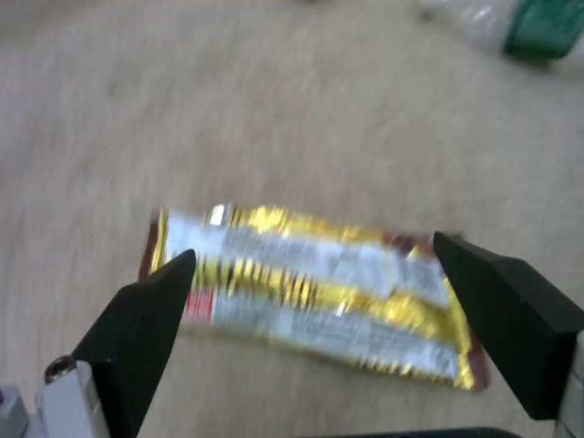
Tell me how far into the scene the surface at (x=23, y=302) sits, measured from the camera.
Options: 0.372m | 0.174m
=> 0.174m
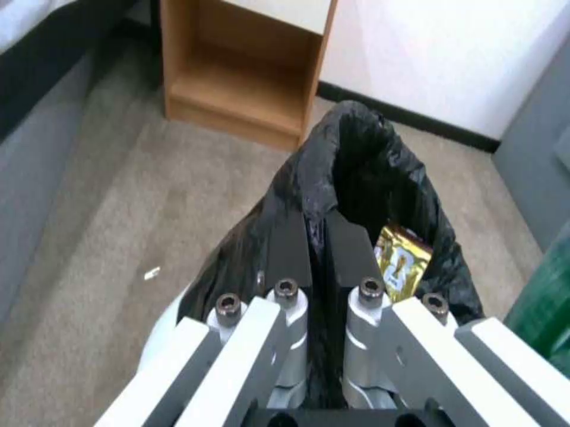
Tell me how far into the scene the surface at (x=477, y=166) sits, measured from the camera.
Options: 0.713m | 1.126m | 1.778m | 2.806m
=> 1.126m
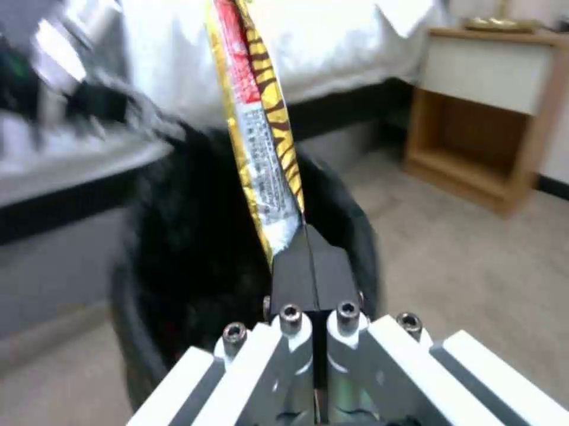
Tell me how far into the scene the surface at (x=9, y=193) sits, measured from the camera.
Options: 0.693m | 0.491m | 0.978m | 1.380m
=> 0.491m
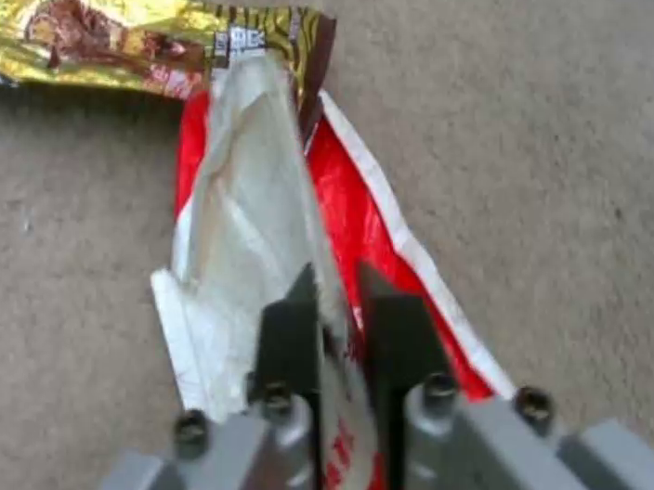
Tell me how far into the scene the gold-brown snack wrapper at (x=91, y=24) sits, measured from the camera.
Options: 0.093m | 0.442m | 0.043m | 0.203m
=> 0.203m
